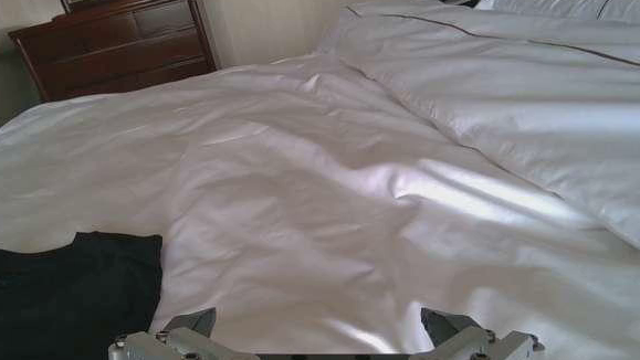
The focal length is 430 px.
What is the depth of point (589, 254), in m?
0.375
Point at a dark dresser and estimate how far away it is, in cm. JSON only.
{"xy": [123, 45], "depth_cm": 274.1}
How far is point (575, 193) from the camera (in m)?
0.401
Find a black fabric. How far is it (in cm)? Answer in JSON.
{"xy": [37, 319], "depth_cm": 46.8}
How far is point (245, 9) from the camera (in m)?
3.151
